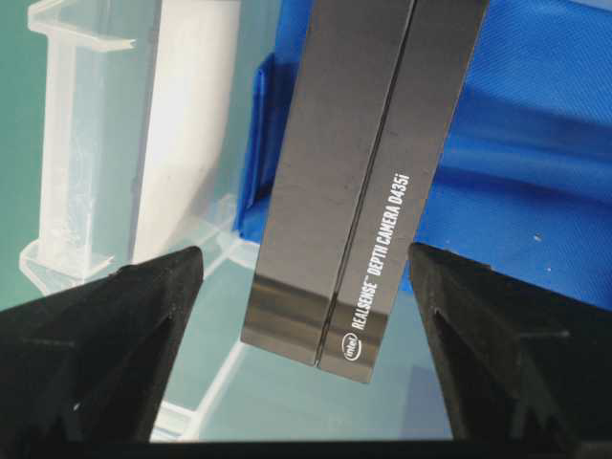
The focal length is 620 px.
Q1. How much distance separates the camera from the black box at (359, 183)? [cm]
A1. Close to 20.9 cm.

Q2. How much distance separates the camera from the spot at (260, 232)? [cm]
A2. Close to 32.0 cm.

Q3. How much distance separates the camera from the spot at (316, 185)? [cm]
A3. Close to 21.5 cm.

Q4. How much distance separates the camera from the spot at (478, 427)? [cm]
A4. Close to 11.8 cm.

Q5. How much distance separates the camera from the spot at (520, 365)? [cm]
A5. Close to 9.6 cm.

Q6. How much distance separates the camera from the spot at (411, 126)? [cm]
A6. Close to 19.8 cm.

